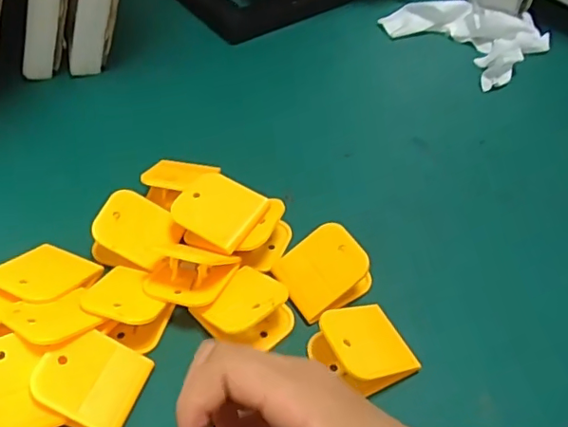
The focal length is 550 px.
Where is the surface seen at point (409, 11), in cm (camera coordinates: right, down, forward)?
(12.9, -20.7, 56.6)

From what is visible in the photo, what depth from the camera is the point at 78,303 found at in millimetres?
324

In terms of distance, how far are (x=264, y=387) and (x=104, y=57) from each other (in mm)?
389

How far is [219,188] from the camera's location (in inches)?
14.79

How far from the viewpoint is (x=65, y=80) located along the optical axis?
1.667ft

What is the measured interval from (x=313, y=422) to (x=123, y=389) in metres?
0.138

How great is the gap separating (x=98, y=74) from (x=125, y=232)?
218mm

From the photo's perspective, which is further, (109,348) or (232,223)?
(232,223)

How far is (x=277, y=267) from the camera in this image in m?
0.366

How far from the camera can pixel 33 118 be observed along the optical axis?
1.627 ft

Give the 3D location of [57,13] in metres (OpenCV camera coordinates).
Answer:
(-0.192, -0.170, 0.467)

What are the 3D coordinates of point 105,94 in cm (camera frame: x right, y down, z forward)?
(-16.7, -11.2, 51.7)

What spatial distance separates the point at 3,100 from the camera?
0.488m

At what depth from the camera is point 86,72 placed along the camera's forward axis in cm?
50.9

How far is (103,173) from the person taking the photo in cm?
51.7

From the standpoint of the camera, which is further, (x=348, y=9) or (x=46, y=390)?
(x=348, y=9)

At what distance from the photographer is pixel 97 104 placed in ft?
1.687

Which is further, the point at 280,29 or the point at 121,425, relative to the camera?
the point at 280,29

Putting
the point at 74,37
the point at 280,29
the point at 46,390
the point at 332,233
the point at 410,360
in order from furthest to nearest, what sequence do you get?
the point at 280,29, the point at 74,37, the point at 332,233, the point at 410,360, the point at 46,390

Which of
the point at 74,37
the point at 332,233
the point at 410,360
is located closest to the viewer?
the point at 410,360

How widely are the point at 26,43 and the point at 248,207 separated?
0.269 meters

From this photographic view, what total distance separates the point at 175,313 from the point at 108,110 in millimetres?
252

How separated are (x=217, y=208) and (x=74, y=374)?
134 millimetres
